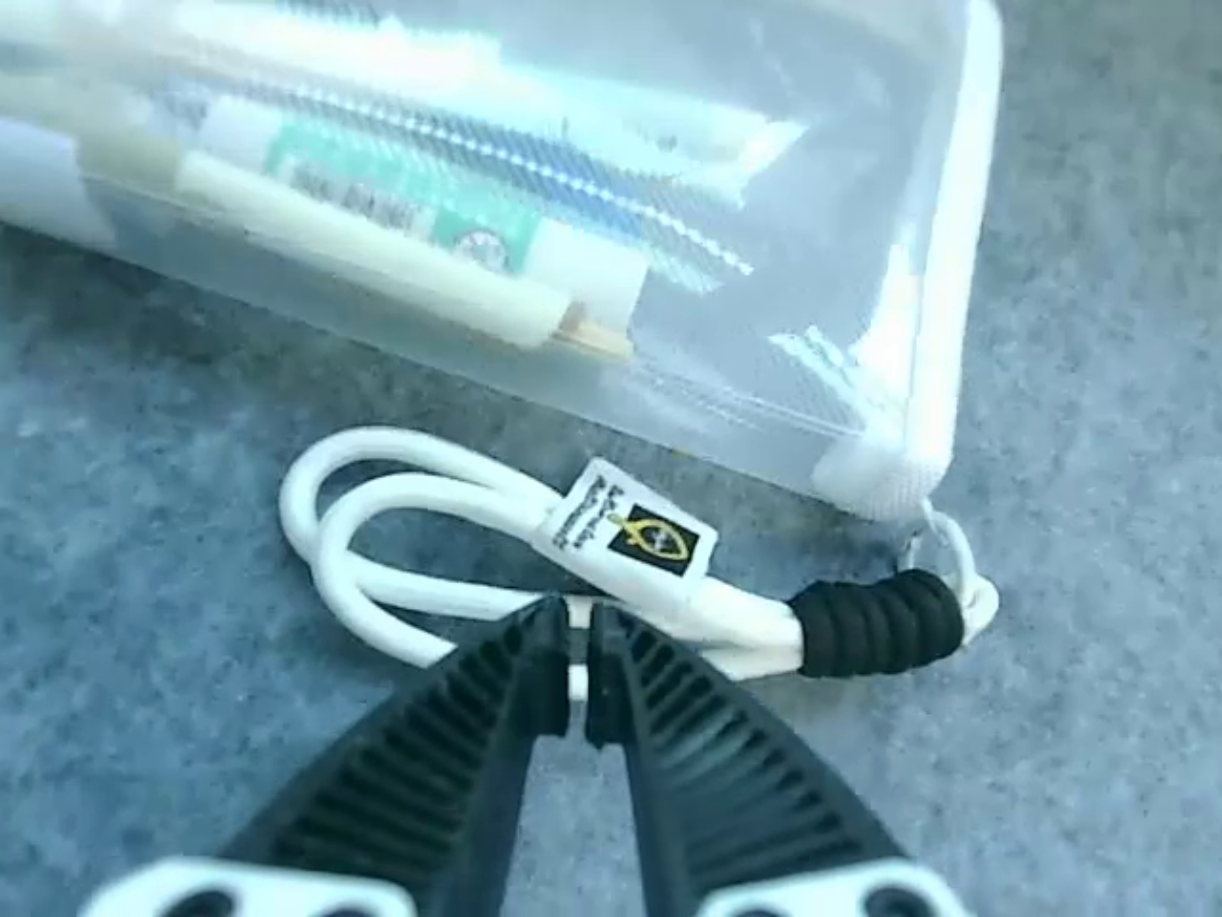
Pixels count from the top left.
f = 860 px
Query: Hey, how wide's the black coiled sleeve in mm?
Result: 16
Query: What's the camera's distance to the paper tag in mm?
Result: 144
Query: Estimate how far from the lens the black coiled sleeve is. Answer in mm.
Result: 150
